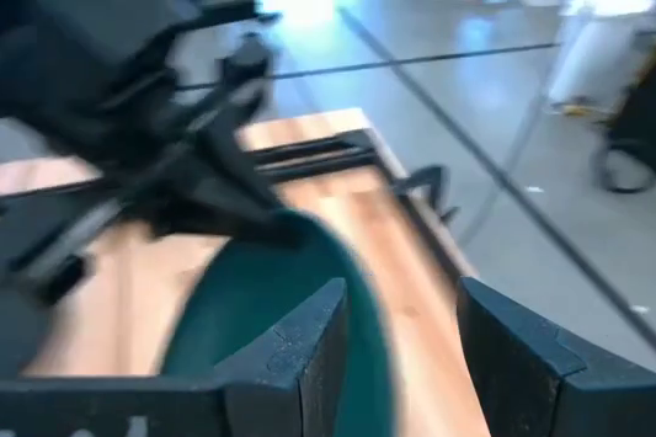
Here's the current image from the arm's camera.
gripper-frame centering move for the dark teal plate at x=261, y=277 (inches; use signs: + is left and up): (2.9, -2.1)
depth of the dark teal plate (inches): 9.1
